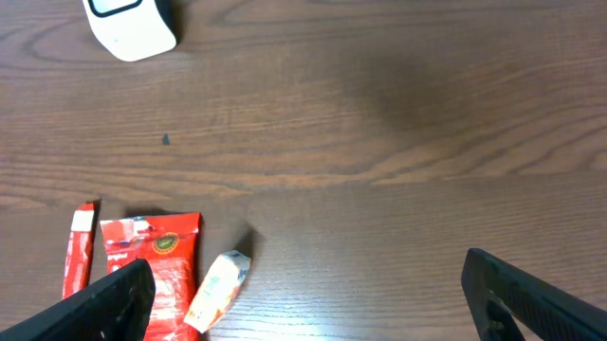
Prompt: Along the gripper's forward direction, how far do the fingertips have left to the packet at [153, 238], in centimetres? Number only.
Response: 21.0

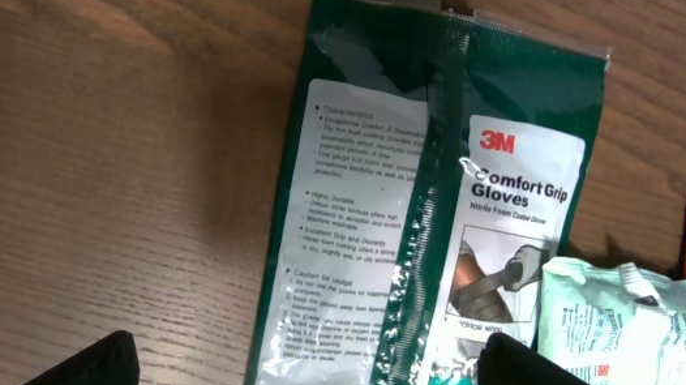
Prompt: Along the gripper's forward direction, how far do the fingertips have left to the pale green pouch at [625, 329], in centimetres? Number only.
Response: 6.9

